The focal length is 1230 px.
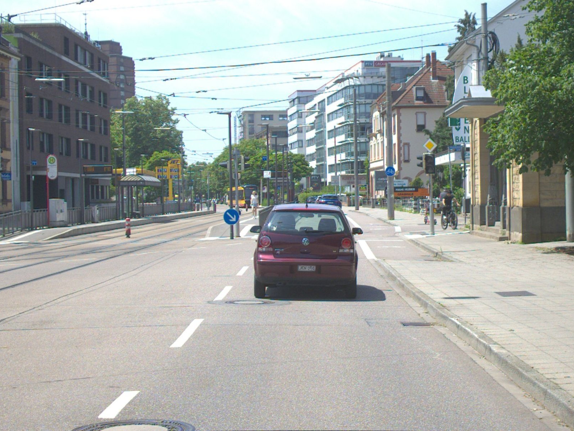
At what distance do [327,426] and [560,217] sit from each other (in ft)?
91.4

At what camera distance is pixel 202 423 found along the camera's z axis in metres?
8.44

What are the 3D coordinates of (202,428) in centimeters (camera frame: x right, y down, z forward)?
(-57, 142, 830)

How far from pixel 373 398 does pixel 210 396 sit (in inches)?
50.1

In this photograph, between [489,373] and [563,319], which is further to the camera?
[563,319]

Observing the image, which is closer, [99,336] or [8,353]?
[8,353]

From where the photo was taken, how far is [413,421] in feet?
28.1

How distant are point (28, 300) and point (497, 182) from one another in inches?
1064

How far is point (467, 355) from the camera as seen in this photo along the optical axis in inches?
486

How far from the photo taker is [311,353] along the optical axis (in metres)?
12.4

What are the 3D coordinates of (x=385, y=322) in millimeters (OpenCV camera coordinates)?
(1260, 1364, 15777)

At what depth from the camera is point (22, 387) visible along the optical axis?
10317 mm

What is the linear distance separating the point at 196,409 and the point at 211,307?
8.36m

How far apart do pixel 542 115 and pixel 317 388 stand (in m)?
19.7

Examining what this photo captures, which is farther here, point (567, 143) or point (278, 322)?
point (567, 143)

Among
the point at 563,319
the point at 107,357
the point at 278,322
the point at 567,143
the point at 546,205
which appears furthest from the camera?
the point at 546,205

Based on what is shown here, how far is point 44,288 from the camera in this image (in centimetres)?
2202

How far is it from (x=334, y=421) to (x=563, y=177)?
27669mm

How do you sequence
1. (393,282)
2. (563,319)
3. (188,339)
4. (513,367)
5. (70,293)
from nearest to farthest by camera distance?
(513,367), (188,339), (563,319), (70,293), (393,282)

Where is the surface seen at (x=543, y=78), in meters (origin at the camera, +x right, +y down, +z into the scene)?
(5.75, -3.04, 27.43)

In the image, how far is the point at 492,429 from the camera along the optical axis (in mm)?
8178

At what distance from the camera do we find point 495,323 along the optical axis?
14.5m

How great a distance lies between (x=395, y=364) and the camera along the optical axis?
38.8ft
